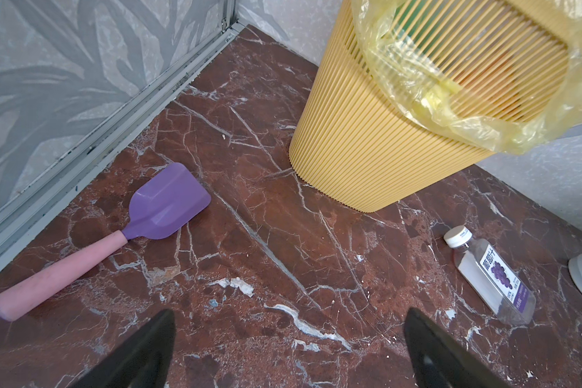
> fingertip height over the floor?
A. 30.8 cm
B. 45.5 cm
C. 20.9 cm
C
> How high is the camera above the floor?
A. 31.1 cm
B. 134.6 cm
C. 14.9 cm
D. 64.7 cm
A
